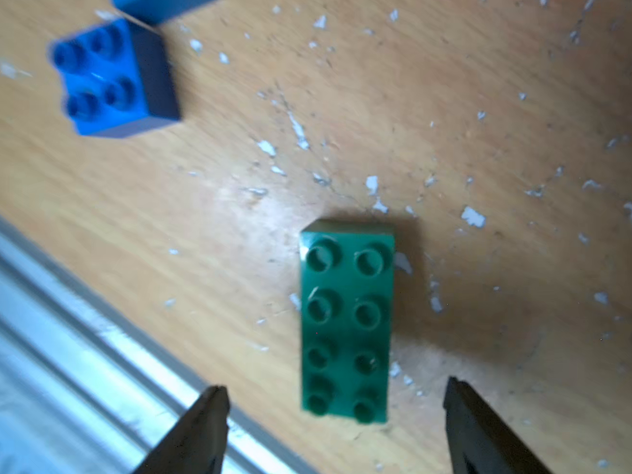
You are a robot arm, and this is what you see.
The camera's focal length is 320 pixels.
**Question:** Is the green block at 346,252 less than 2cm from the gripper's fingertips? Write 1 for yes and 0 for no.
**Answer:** 0

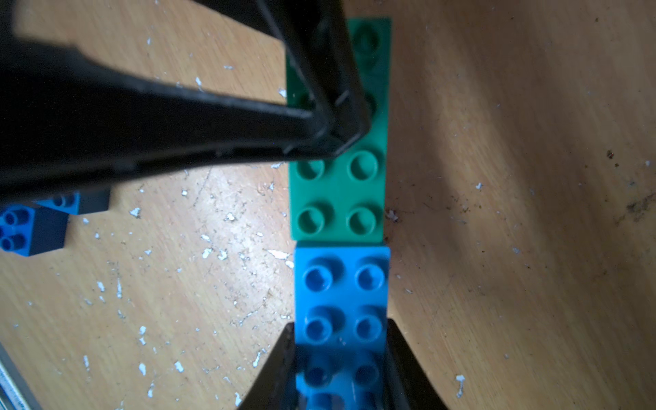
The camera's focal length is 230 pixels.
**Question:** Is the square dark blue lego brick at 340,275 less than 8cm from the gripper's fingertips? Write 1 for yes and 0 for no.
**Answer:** 1

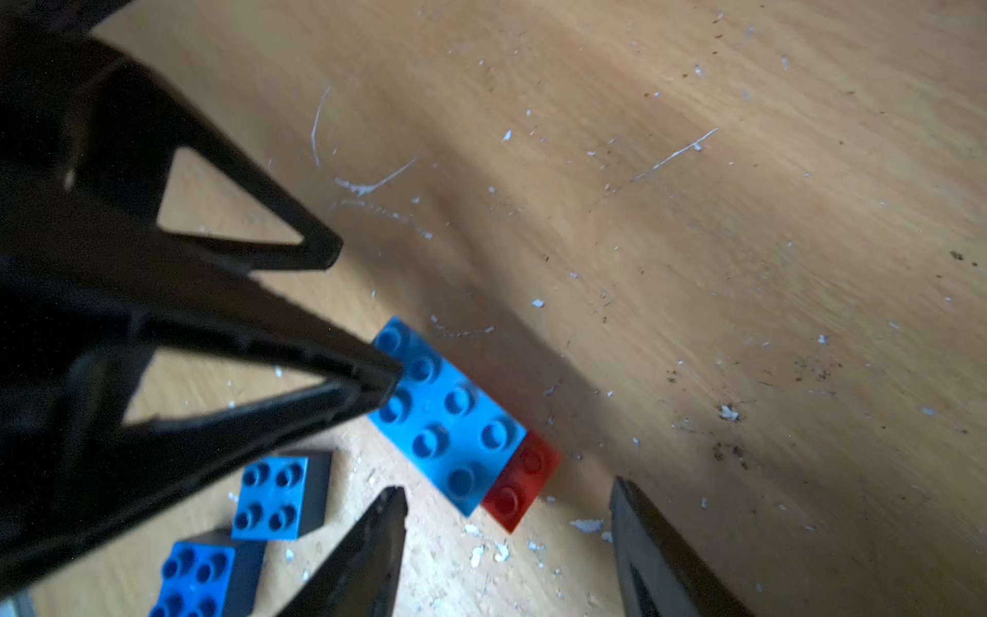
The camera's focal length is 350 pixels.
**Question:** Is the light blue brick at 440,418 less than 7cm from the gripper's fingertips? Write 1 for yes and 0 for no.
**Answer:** 1

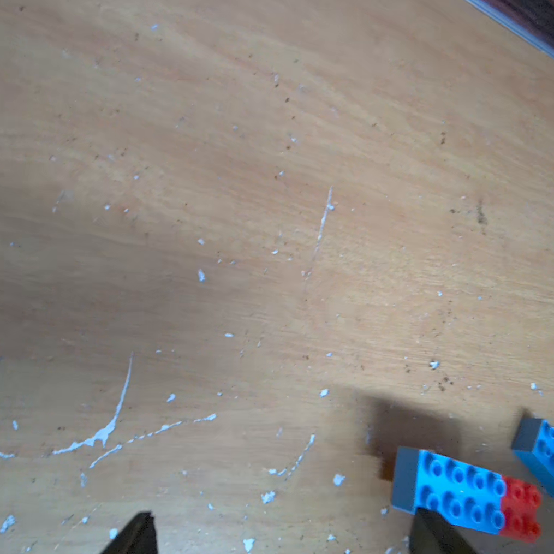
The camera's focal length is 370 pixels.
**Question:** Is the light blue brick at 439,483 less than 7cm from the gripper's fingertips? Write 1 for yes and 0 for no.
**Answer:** 0

